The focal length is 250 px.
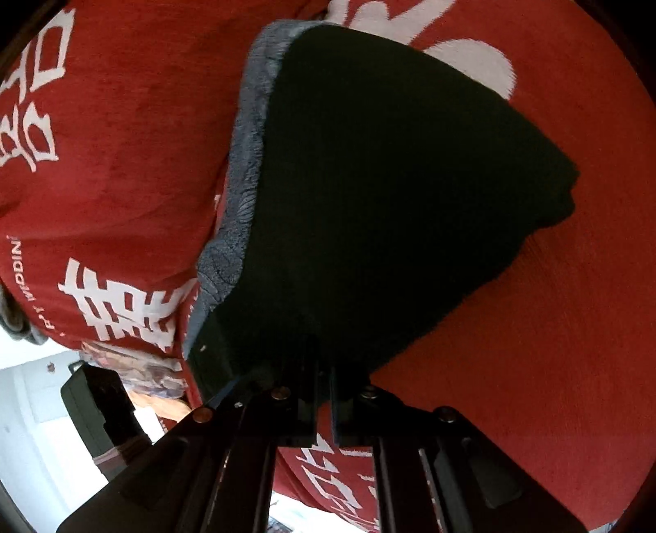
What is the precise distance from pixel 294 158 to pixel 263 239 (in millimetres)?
56

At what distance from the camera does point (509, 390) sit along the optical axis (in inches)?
3.07

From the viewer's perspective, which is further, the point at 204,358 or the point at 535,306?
the point at 204,358

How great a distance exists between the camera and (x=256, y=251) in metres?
0.160

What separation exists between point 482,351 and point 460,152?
7.8 cm

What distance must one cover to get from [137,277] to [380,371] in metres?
0.393

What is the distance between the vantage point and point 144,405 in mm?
710

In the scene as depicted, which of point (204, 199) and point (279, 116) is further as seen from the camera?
point (204, 199)

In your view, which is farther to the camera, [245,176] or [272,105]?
[245,176]

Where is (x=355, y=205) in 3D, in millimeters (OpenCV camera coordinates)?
(14, -30, 99)

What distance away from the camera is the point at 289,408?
7.1 centimetres

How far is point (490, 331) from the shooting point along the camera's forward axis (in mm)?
84

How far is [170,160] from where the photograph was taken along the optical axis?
20.7 cm

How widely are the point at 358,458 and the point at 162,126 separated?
0.325 m

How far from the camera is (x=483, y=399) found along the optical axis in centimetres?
8.7

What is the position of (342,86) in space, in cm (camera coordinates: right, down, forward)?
(0.9, -8.0, 8.3)

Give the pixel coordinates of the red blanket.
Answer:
(554,308)

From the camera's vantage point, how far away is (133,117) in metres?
0.142
